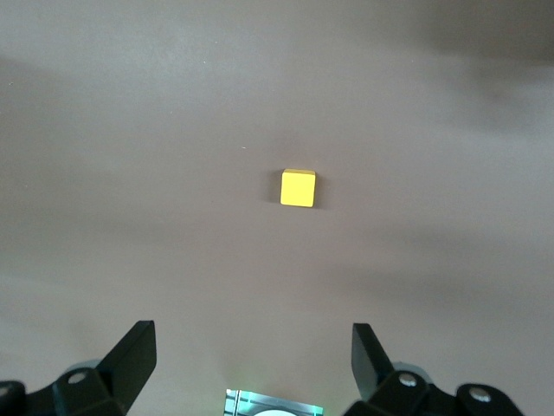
**Question:** What distance separates the yellow block @ (299,182) from the camera?
a: 50.6 cm b: 217.1 cm c: 104.8 cm d: 24.4 cm
**Answer:** a

**Question:** From this photo, how wide is the yellow block @ (299,182)?
a: 12.8 cm b: 8.0 cm c: 5.0 cm d: 3.1 cm
**Answer:** c

